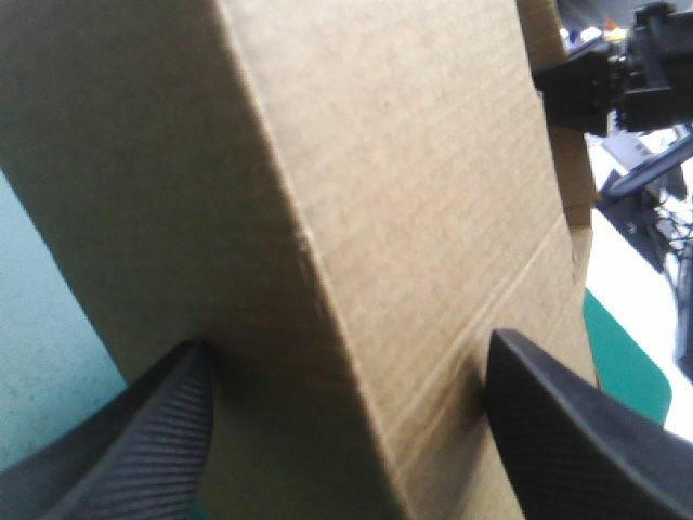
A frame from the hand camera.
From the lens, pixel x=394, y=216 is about 11 cm away.
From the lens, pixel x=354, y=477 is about 11 cm away.
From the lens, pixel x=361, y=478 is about 11 cm away.
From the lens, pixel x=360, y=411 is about 10 cm away.
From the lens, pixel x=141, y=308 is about 13 cm away.
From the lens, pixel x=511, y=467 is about 11 cm away.
